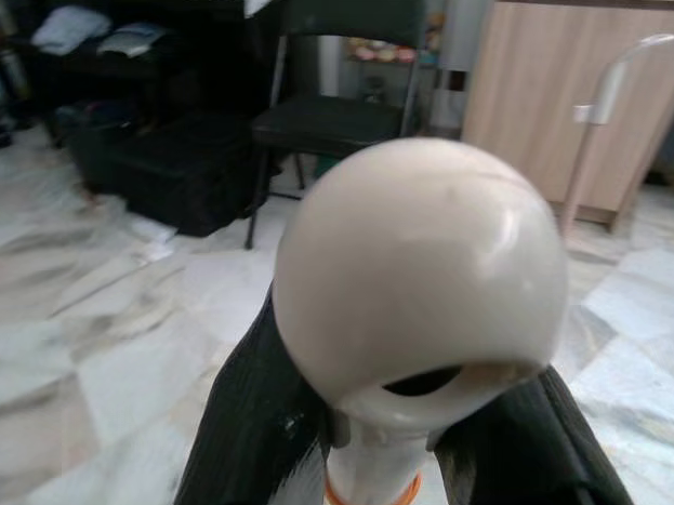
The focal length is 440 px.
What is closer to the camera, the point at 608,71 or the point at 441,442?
the point at 441,442

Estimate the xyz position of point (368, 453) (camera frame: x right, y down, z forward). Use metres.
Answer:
(0.006, 0.037, 0.081)

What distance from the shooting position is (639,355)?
1.047 m

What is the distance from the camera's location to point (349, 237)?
0.063 metres

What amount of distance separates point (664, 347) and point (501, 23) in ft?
3.149

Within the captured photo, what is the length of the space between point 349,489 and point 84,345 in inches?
44.12

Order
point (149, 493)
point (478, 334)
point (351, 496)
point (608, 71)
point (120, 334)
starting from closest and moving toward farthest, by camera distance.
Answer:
point (478, 334), point (351, 496), point (608, 71), point (149, 493), point (120, 334)

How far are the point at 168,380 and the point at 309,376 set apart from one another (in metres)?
1.004

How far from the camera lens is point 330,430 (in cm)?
7.7

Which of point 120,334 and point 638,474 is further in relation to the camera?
point 120,334

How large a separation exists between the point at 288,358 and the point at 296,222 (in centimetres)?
2.2

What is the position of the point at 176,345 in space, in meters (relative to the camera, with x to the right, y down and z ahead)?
(-0.377, 0.219, 1.041)

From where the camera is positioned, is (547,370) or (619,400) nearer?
(547,370)

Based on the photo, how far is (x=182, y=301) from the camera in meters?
1.163

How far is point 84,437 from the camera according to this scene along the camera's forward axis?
867 mm

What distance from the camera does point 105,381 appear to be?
95.9cm

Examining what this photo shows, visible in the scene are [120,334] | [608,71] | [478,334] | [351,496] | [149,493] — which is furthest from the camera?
[120,334]

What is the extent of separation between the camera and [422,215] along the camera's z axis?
6.0cm

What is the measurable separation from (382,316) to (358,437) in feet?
0.086

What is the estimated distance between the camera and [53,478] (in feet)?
2.675

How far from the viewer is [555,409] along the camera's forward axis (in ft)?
0.214

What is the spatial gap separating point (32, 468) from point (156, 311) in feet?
1.335

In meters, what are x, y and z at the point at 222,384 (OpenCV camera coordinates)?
(-0.017, 0.020, 0.067)
